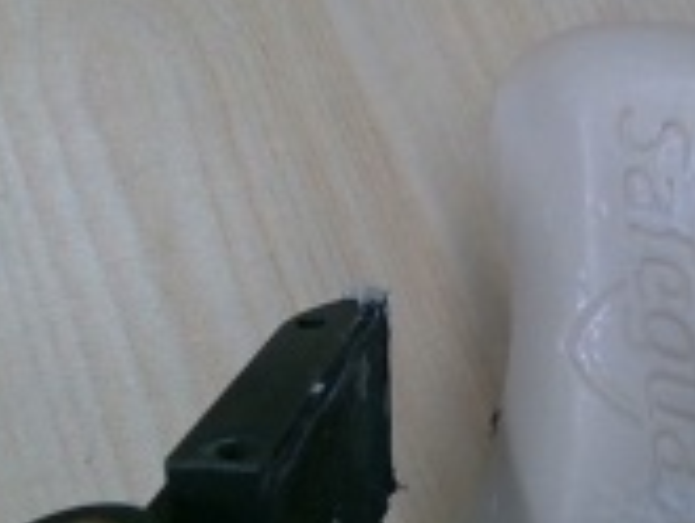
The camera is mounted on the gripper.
In camera coordinates, the spot at pixel (431, 284) has a depth of 14 cm.
The distance between the lens and the spot at pixel (339, 423) is 8 cm.
Of the spot at pixel (305, 40) and the spot at pixel (280, 402), the more remote from the camera is the spot at pixel (305, 40).
The depth of the spot at pixel (490, 288) is 14 cm.
The spot at pixel (280, 402) lies at a distance from the spot at pixel (305, 40) of about 9 cm.
The picture puts the spot at pixel (646, 137) at a depth of 11 cm.
The spot at pixel (490, 288) and the spot at pixel (115, 428) are 6 cm apart.
Measured in 3D, the distance from the spot at pixel (646, 137) to the spot at pixel (339, 423) is 5 cm.
